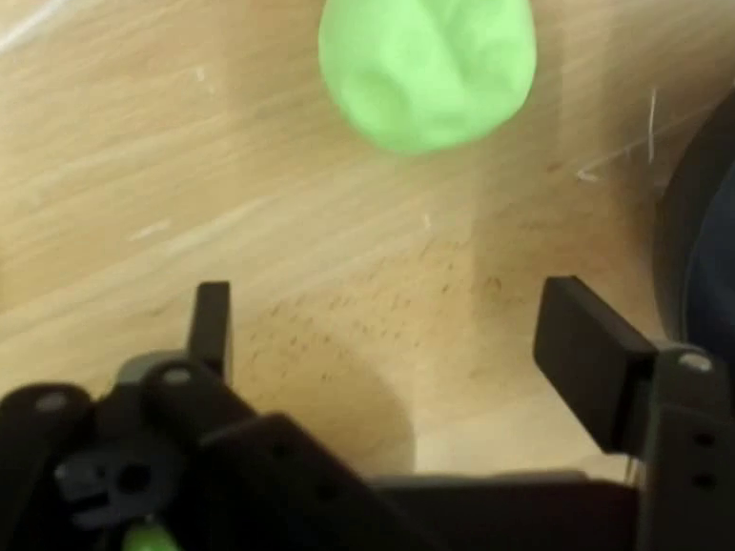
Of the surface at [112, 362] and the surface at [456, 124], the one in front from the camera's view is the surface at [456, 124].
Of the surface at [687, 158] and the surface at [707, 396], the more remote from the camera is the surface at [687, 158].
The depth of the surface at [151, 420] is 4.1in.
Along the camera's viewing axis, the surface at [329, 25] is 9.3in out.
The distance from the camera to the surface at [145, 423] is 4.1in.
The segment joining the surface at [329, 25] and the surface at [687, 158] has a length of 5.4in.
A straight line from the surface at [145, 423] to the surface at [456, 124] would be 6.6in long.
